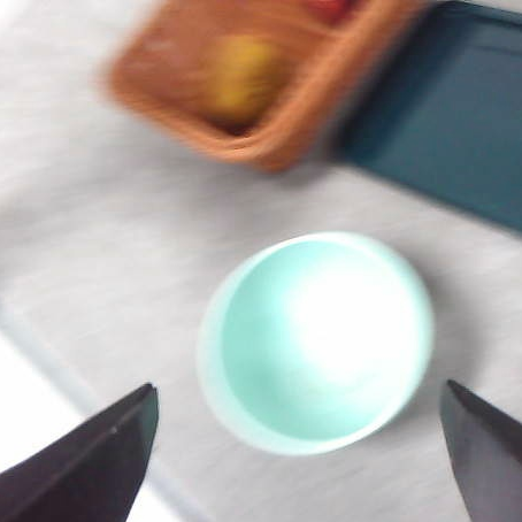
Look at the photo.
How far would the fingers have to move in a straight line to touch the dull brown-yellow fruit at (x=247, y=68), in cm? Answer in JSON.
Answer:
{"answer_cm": 32.3}
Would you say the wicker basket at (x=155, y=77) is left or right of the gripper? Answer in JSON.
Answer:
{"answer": "left"}
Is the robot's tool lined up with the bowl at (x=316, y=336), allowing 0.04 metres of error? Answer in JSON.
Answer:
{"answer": false}
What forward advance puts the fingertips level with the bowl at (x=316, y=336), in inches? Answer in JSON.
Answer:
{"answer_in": 7.4}
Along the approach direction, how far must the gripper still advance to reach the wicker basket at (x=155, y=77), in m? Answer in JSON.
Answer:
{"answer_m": 0.375}
